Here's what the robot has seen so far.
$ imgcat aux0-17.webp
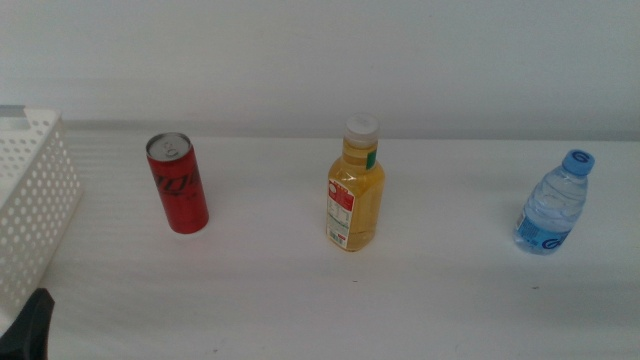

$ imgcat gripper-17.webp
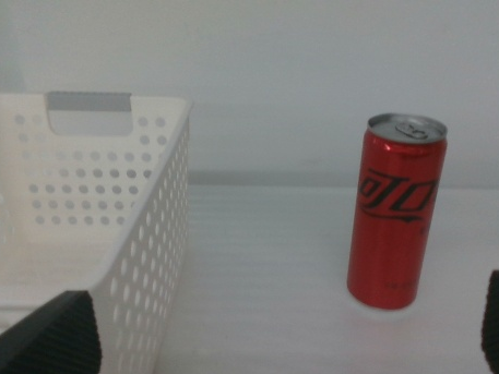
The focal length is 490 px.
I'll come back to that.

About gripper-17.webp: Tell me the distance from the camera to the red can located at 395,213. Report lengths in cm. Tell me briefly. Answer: It's about 34.2 centimeters away.
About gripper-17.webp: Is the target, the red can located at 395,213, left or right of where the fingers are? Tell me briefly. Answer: From what I can see, right.
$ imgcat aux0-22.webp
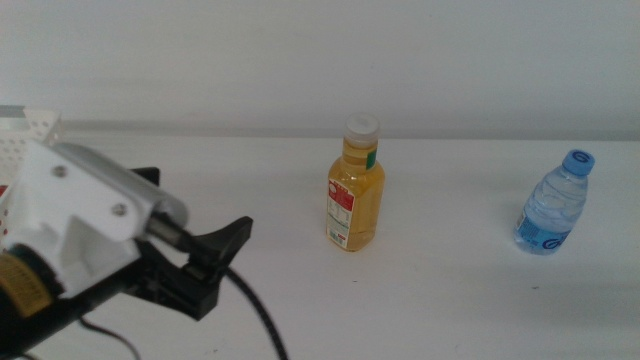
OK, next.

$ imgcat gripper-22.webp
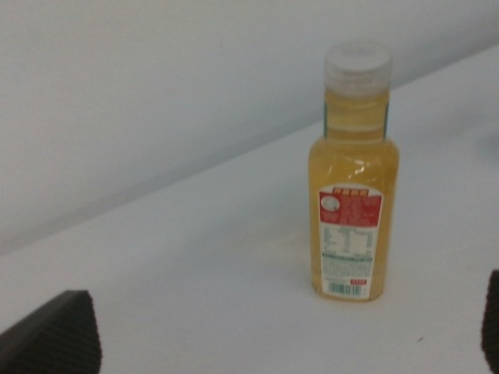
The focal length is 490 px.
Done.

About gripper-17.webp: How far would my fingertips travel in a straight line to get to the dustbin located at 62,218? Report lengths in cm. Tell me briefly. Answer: Estimated at 39.1 centimeters.
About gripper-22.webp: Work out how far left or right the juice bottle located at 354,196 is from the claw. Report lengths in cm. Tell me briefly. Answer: Maybe 5.2 centimeters to the right.
